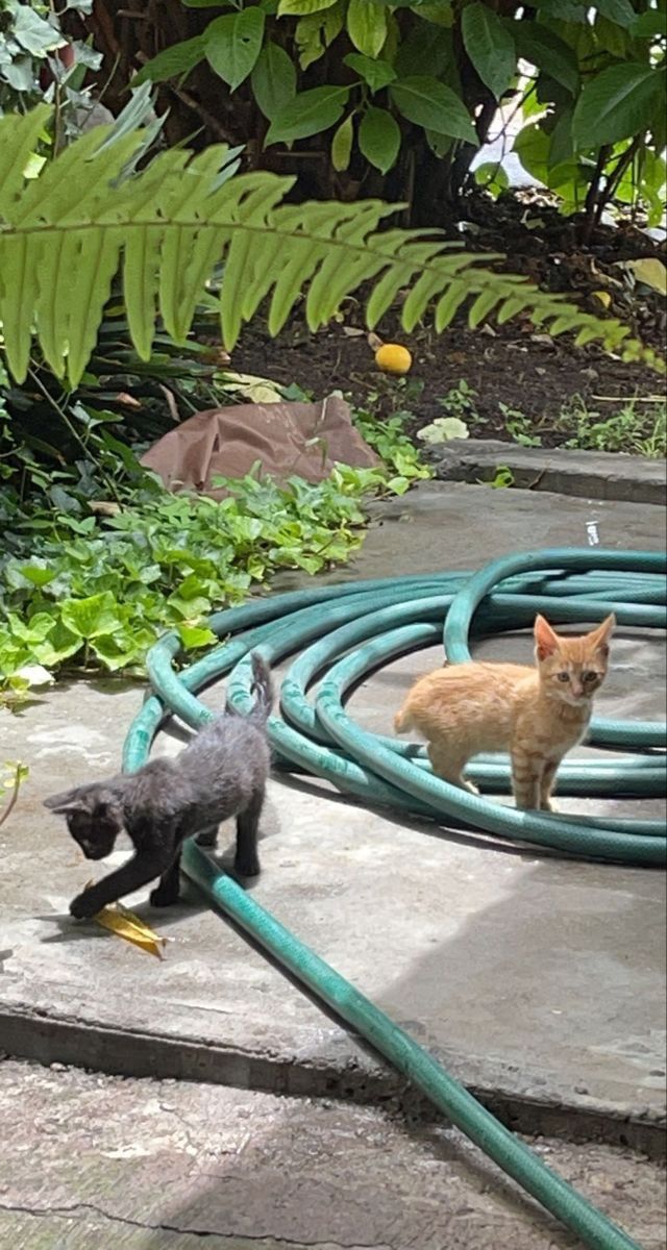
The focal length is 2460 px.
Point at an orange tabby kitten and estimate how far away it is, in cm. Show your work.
Location: (512, 710)
Opposite edges: (399, 732), (607, 665)
Size in the image = √((607 - 399)² + (732 - 665)²) = 219 px
Actual size ≈ 18.6 cm
Distance = focal length · actual size / size in the image = 2460 · 18.6 / 219 = 208.9 cm
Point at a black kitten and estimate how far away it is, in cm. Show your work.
Location: (174, 804)
Opposite edges: (72, 901), (272, 704)
Size in the image = √((272 - 72)² + (901 - 704)²) = 281 px
Actual size ≈ 21.8 cm
Distance = focal length · actual size / size in the image = 2460 · 21.8 / 281 = 190.8 cm
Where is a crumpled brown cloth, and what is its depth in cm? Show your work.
Location: (262, 443)
Opposite edges: (142, 457), (360, 435)
Size in the image = √((360 - 142)² + (457 - 435)²) = 219 px
Actual size ≈ 27.0 cm
Distance = focal length · actual size / size in the image = 2460 · 27.0 / 219 = 303.3 cm
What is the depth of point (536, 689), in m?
2.075
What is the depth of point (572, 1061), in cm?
174.2
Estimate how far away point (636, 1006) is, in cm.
179.1
